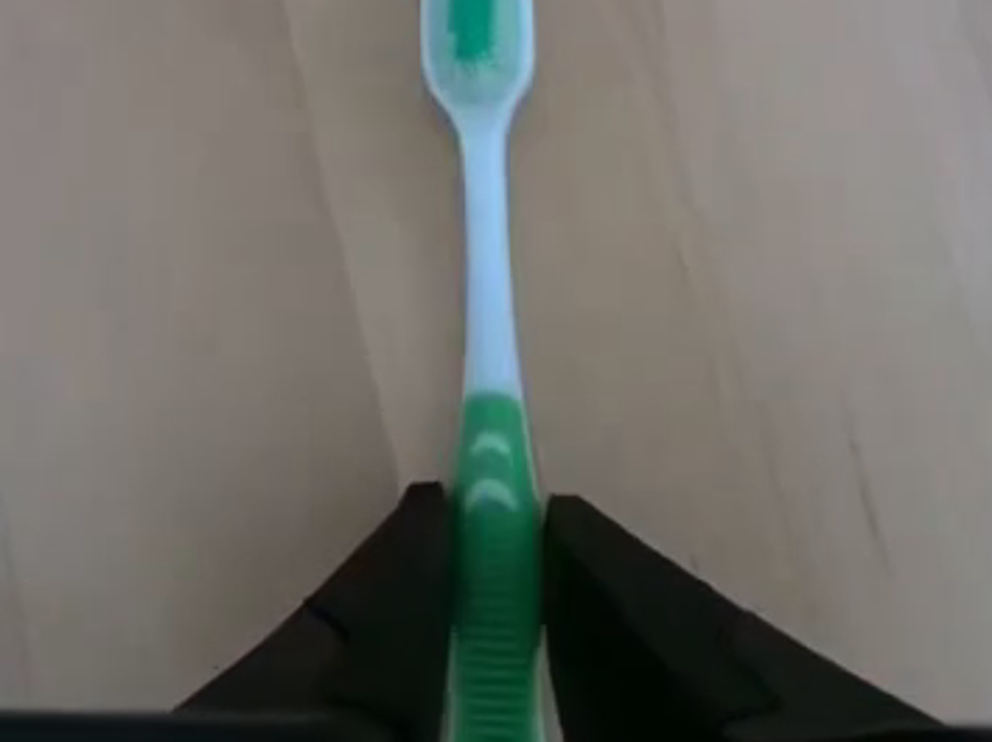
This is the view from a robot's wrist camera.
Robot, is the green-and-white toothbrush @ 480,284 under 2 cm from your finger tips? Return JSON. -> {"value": false}
